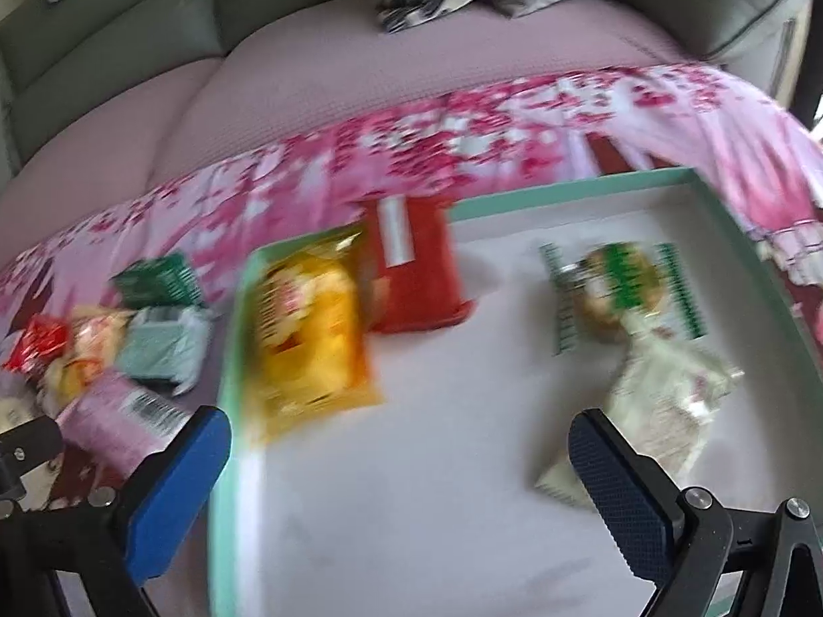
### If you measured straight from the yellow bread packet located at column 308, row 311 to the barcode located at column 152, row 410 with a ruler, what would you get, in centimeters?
10.6

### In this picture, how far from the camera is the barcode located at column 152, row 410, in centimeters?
18.6

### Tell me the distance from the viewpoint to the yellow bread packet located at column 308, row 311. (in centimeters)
18.3

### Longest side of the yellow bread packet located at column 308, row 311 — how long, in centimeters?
8.1

